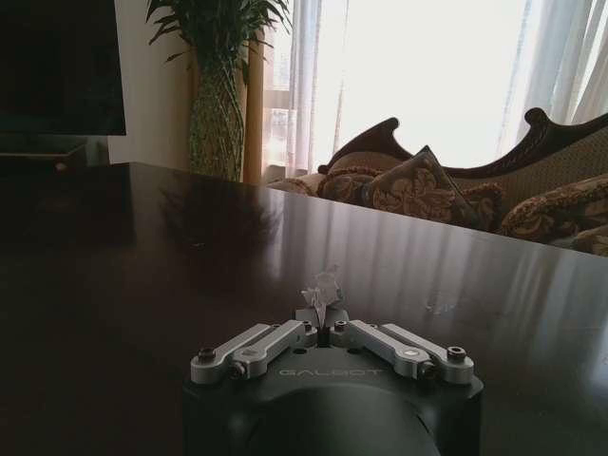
- Work out how far the point at <292, 79> is from the camera's viewpoint.
- 2.49 metres
- Need the closer of the point at <294, 161> and the point at <342, 70> to the camera.
- the point at <342, 70>
- the camera and the point at <519, 101> less than 1 metre apart? Answer yes or no.
- no
- Between the point at <292, 79> and the point at <342, 70>, how far is it?
- 0.38 metres
- Which is the closer of the two, the point at <204, 134> or the point at <579, 317>?
- the point at <579, 317>
